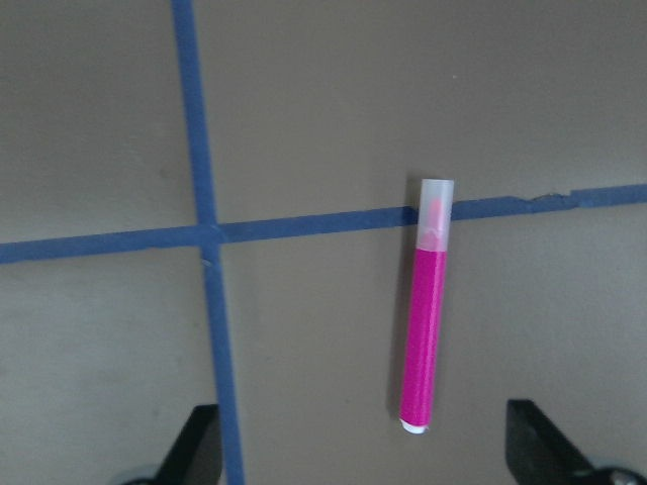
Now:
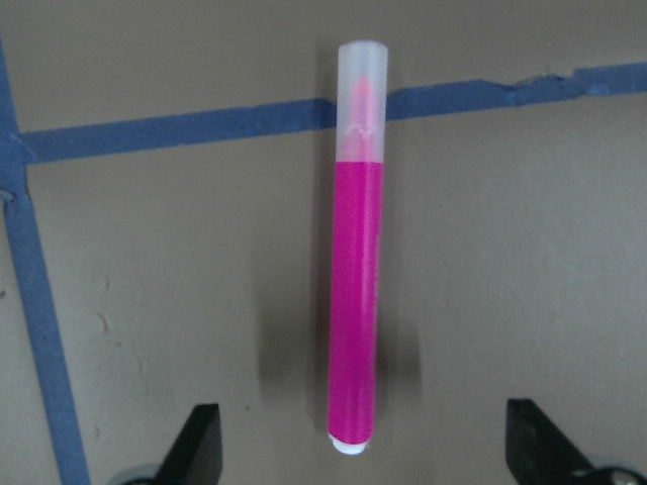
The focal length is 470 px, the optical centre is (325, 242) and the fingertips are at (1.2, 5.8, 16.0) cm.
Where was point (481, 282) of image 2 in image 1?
[504, 324]
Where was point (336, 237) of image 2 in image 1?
[414, 297]
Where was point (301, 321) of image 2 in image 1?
[385, 348]
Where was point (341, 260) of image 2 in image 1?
[416, 311]
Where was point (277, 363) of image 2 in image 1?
[368, 374]
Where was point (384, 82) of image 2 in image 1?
[450, 202]
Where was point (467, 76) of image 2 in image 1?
[501, 194]
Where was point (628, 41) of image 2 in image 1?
[607, 173]
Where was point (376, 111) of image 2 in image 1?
[445, 221]
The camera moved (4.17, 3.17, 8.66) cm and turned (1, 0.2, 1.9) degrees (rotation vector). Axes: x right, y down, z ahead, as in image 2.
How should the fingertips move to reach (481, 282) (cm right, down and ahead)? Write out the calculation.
In image 1: (504, 324)
Lens distortion: small
Corrected for the turn = (504, 324) rotated by (-1, -0.2, -1.9) degrees = (505, 326)
Parallax in y = 326 - 282 = 44 px
Pixels from centre = 326 - 242 = 84 px
Depth = (focal length · move down - pixels from centre · move ahead) / parallax = (470 · 3.17 - 84 · 8.66) / 44 = (1489.9 - 727.44) / 44 = 762.46 / 44 = 17.3 cm
Right of the camera = (x - centre x) · depth / focal length = (481 - 325) · 17.3 / 470 = 5.7 cm
Down from the camera = (y - centre y) · depth / focal length = (282 - 242) · 17.3 / 470 = 1.5 cm
From the fingertips = (right, down, depth) - fingertips = (5.7, 1.5, 17.3) - (1.2, 5.8, 16.0) = (4.5, -4.3, 1.3) cm
Between the fingers? no
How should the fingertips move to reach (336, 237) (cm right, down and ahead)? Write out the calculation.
In image 1: (414, 297)
Lens distortion: small
Corrected for the turn = (414, 297) rotated by (-1, -0.2, -1.9) degrees = (414, 302)
Parallax in x = 414 - 336 = 78 px
Pixels from centre = 414 - 325 = 89 px
Depth = (focal length · move right - pixels from centre · move ahead) / parallax = (470 · 4.17 - 89 · 8.66) / 78 = (1959.9 - 770.74) / 78 = 1189.16 / 78 = 15.2 cm
Right of the camera = (x - centre x) · depth / focal length = (336 - 325) · 15.2 / 470 = 0.4 cm
Down from the camera = (y - centre y) · depth / focal length = (237 - 242) · 15.2 / 470 = -0.2 cm
From the fingertips = (right, down, depth) - fingertips = (0.4, -0.2, 15.2) - (1.2, 5.8, 16.0) = (-0.8, -6.0, -0.8) cm
Between the fingers? no
